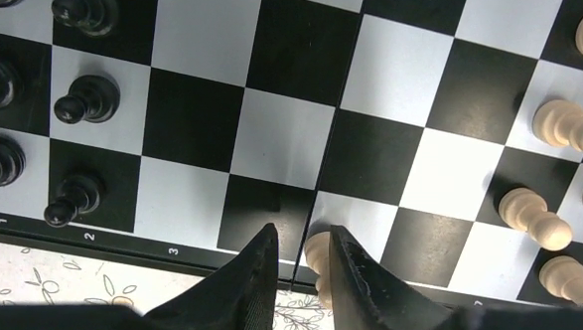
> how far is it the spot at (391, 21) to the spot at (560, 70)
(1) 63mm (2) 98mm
(1)
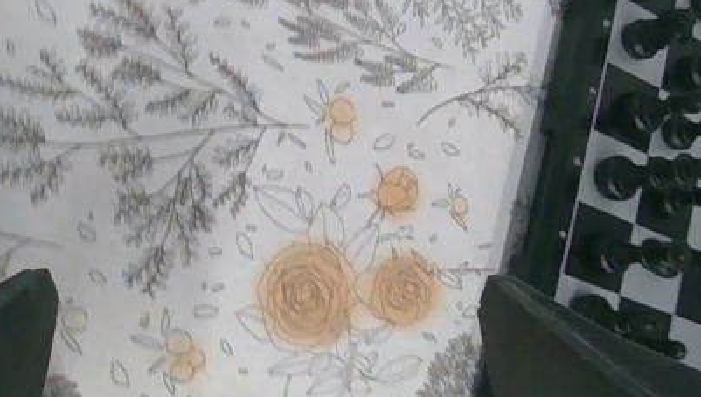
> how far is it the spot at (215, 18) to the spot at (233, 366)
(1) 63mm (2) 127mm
(2)
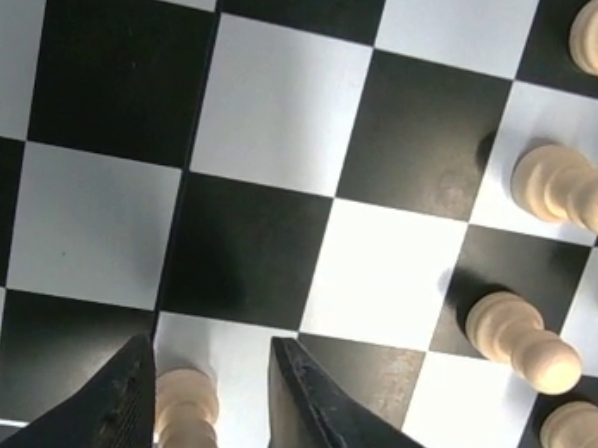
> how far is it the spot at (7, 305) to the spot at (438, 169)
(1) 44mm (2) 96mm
(2)
